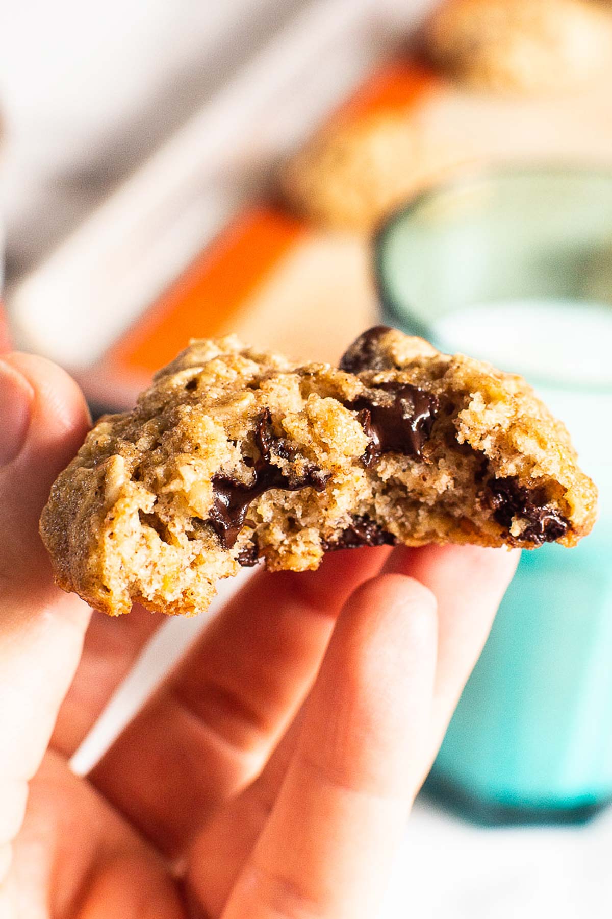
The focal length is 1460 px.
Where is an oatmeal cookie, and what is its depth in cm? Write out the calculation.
Position in the image: (306, 468)
Edge pixels: (45, 510), (568, 436)
Apparent size = sqrt((568 - 45)**2 + (510 - 436)**2) = 528 px
Real size ~ 6.5 cm
Distance from the camera = focal length * real size / apparent size = 1460 * 6.5 / 528 = 18.0 cm
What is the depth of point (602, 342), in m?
0.224
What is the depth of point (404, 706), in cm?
19.4
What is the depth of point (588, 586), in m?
0.212
